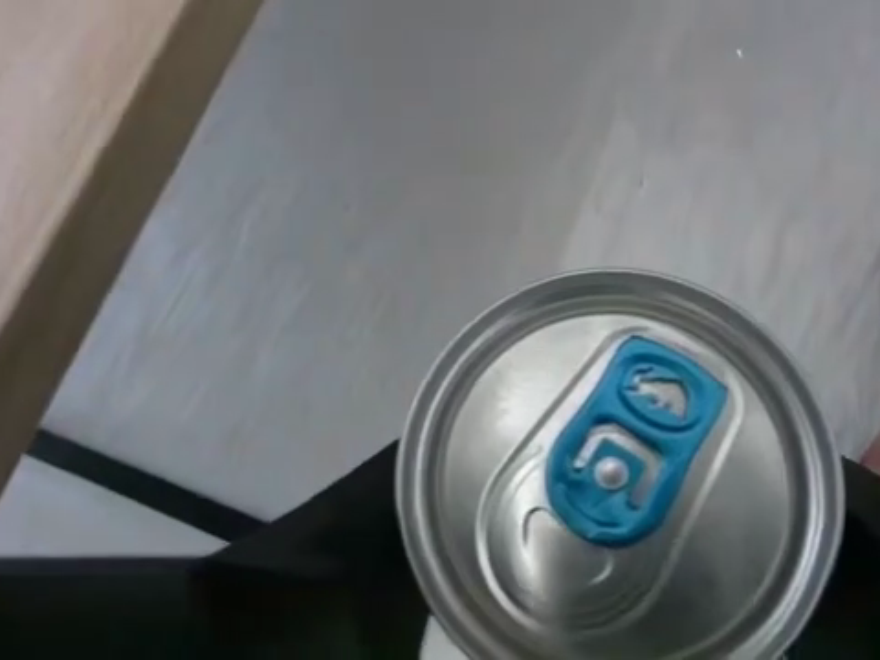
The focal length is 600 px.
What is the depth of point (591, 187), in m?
0.232
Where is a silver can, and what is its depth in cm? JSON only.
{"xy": [622, 494], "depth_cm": 7.1}
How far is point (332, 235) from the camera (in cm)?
24.6
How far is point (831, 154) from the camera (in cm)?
22.0
